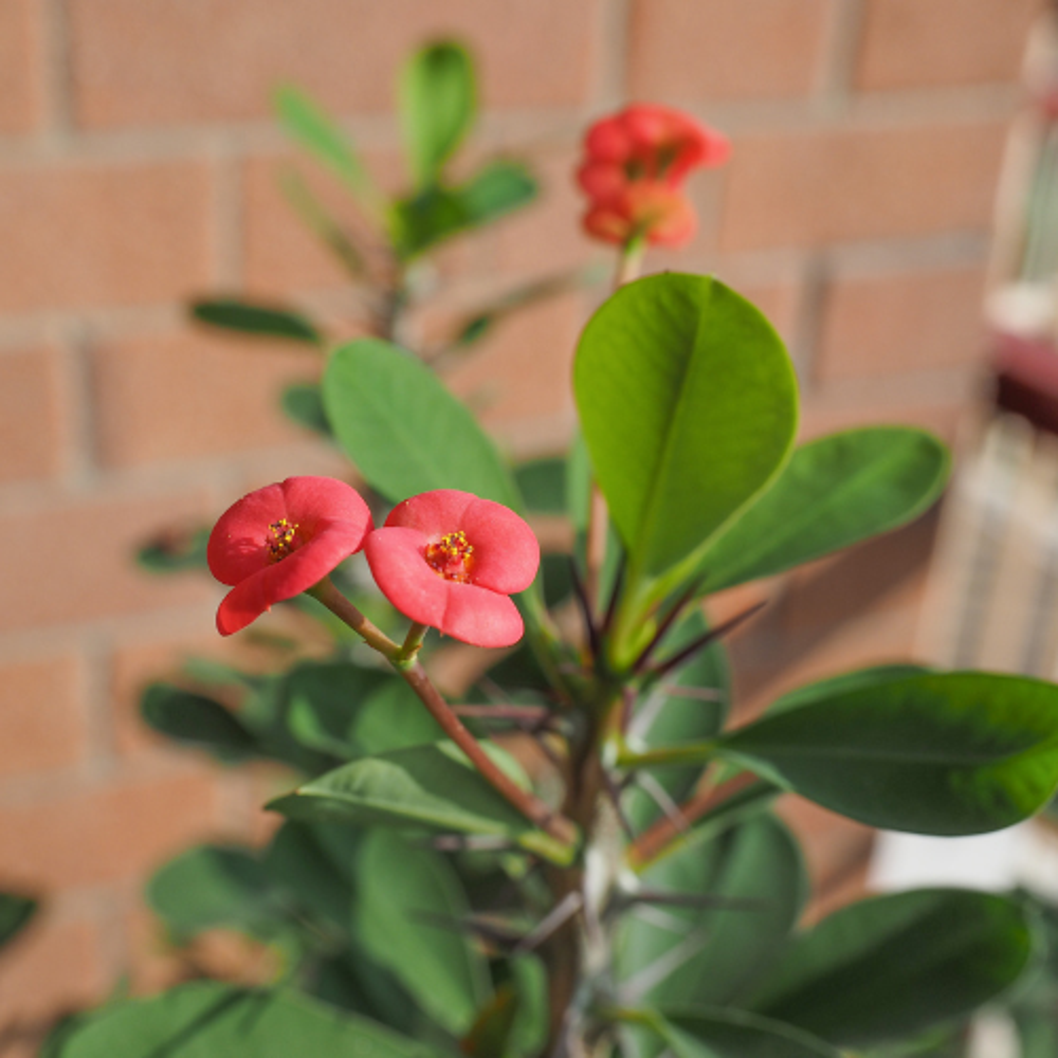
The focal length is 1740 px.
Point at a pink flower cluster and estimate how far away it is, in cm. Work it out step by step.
Location: (403, 555)
Edge pixels: (212, 538), (534, 572)
Span in the image = √((534 - 212)² + (572 - 538)²) = 324 px
Real span ≈ 4.6 cm
Distance from the camera = focal length × real span / span in the image = 1740 × 4.6 / 324 = 24.7 cm
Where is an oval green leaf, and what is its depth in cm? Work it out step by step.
Location: (415, 798)
Edge pixels: (274, 800), (570, 851)
Span in the image = √((570 - 274)² + (851 - 800)²) = 300 px
Real span ≈ 5.0 cm
Distance from the camera = focal length × real span / span in the image = 1740 × 5.0 / 300 = 29.0 cm
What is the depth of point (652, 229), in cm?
34.6
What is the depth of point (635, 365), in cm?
28.6
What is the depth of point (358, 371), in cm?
32.3
